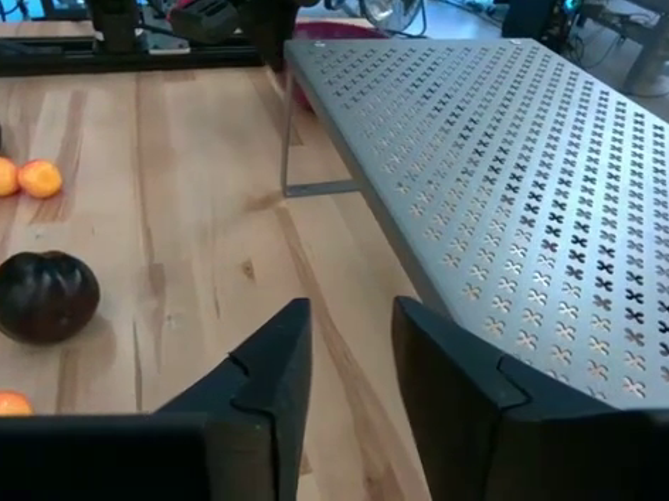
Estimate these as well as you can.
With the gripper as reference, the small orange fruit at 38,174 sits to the left.
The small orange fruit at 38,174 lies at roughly 38.4 cm from the camera.
